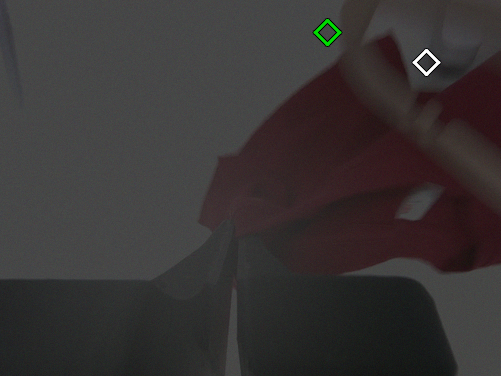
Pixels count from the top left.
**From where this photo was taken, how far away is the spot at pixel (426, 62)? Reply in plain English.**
The z-distance from the camera to the spot at pixel (426, 62) is 27.2 cm.

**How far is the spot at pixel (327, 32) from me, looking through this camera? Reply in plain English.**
The range from the camera to the spot at pixel (327, 32) is 28.6 cm.

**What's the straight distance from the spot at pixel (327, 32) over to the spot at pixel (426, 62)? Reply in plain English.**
As the crow flies, the spot at pixel (327, 32) to the spot at pixel (426, 62) is 9.3 cm.

